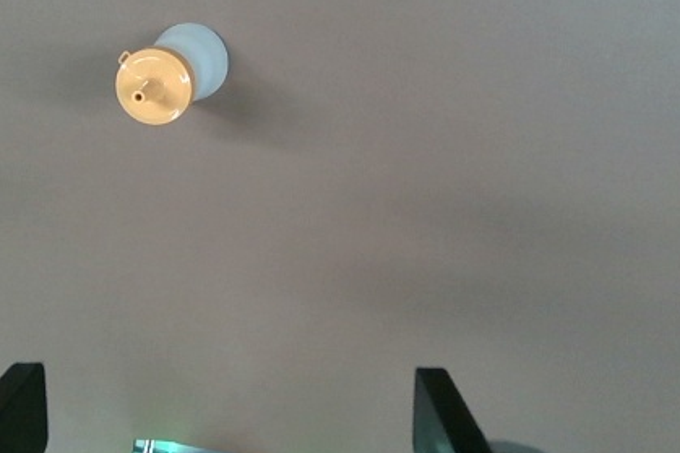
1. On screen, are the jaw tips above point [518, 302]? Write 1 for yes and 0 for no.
0.
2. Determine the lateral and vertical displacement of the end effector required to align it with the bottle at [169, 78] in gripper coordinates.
You'd move 2.3 in to the left and 3.1 in up.
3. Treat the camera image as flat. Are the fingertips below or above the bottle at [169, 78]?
The fingertips appear below the bottle at [169, 78] in the camera image.
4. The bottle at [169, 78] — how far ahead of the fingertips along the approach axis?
About 10.9 in, forward only.
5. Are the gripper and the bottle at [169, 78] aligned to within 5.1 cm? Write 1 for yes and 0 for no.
0
